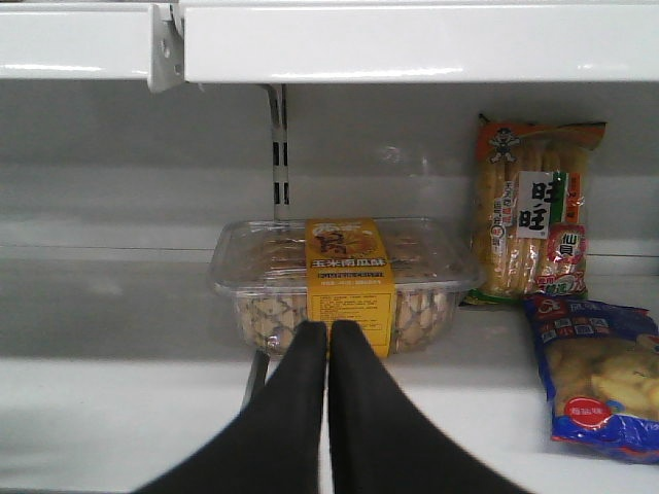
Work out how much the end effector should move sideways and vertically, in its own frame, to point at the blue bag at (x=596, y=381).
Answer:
20.9 cm right, 17.9 cm down
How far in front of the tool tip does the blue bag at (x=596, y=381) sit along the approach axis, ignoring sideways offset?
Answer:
22.4 cm
